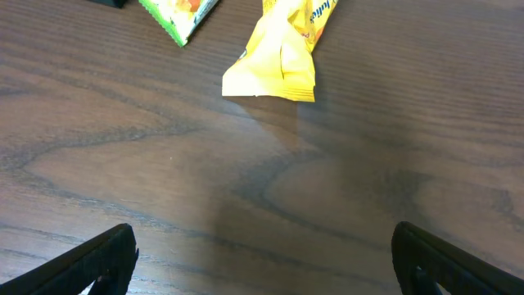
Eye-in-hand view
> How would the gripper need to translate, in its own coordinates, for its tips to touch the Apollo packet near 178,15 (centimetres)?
5.6 centimetres to the left; 7.8 centimetres up; 13.0 centimetres forward
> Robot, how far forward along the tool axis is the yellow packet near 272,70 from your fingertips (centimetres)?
9.2 centimetres
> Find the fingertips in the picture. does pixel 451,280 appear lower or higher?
lower
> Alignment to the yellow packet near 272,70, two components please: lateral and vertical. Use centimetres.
0.7 centimetres to the right; 4.6 centimetres up
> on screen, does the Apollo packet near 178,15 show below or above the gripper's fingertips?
above
